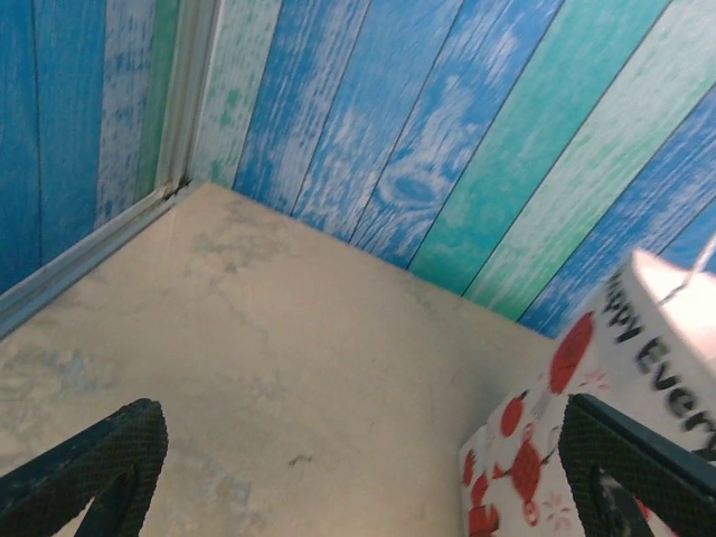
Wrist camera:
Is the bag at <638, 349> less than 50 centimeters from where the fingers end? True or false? True
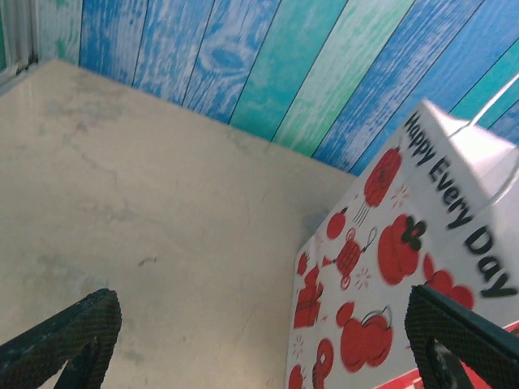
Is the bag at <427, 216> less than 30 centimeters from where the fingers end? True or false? True
